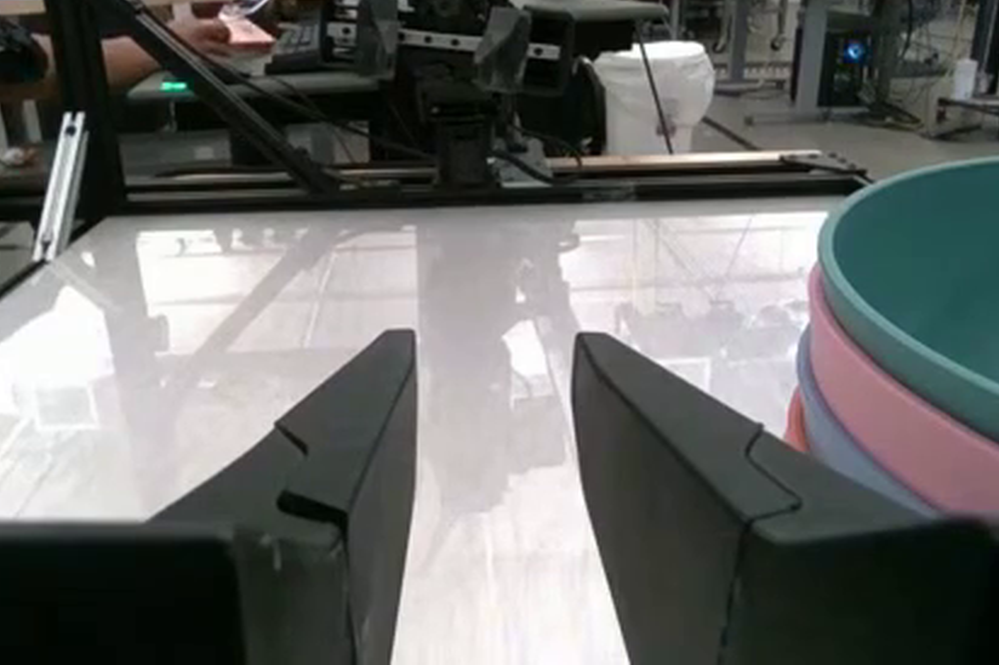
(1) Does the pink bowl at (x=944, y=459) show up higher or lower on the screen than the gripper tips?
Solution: In the image, the pink bowl at (x=944, y=459) appears lower than the gripper tips.
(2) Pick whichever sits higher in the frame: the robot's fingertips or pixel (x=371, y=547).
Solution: In the frame, the robot's fingertips appear higher than pixel (x=371, y=547).
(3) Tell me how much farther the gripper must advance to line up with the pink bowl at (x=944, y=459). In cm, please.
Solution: About 3.4 cm along the axis.
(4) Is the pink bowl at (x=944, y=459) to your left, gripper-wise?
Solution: no
